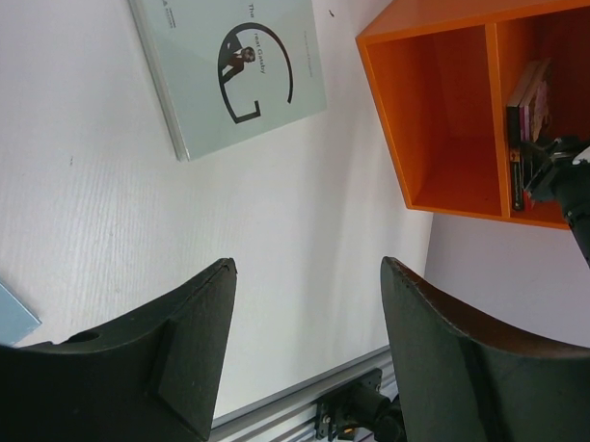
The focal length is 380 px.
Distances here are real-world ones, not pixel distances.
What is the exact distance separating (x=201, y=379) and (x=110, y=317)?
270mm

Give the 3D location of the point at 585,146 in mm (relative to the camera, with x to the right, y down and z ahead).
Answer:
(328, -84, 411)

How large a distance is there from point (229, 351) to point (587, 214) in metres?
0.432

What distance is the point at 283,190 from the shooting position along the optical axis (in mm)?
473

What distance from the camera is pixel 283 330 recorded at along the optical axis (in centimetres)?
51.4

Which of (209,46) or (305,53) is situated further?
(305,53)

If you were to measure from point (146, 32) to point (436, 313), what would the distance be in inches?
12.71

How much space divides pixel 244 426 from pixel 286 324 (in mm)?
138

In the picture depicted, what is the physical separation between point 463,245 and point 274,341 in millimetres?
539

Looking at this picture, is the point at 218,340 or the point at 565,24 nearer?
the point at 218,340

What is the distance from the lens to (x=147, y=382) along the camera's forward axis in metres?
0.071

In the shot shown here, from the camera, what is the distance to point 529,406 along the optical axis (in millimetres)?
53

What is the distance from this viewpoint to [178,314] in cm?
9.0

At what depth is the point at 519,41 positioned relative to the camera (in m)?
0.501

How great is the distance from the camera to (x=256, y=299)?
46.6 cm

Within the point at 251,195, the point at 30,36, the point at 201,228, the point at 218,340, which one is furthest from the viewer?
the point at 251,195

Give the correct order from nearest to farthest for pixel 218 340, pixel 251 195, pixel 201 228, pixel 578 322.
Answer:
pixel 218 340
pixel 201 228
pixel 251 195
pixel 578 322

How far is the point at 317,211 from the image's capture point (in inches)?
20.92

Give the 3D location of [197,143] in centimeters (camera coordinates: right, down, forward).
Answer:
(-9.2, -7.3, 35.5)

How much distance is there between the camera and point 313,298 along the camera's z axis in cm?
55.3

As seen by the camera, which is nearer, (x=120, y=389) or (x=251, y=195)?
(x=120, y=389)

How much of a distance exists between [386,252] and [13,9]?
2.003 ft

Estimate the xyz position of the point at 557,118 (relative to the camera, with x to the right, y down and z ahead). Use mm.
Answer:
(481, -187, 669)
